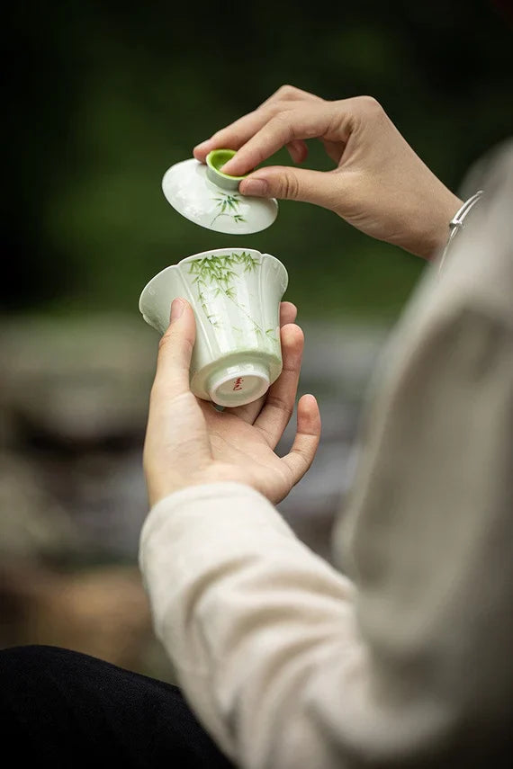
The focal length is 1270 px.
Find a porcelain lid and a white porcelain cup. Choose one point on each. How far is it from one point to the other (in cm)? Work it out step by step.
Porcelain lid: pixel (216, 196), depth ~ 78.5 cm
White porcelain cup: pixel (225, 320), depth ~ 74.0 cm
Difference across the image ~ 7.9 cm
Depth difference = 78.5 - 74.0 = 4.5 cm
Total distance = sqrt(difference across the image**2 + depth difference**2) = sqrt(7.9**2 + 4.5**2) = 9.1 cm
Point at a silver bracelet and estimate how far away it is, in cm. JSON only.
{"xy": [459, 222], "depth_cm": 80.4}
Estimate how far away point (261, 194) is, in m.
0.79
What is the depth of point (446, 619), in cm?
48.5
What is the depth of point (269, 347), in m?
0.75
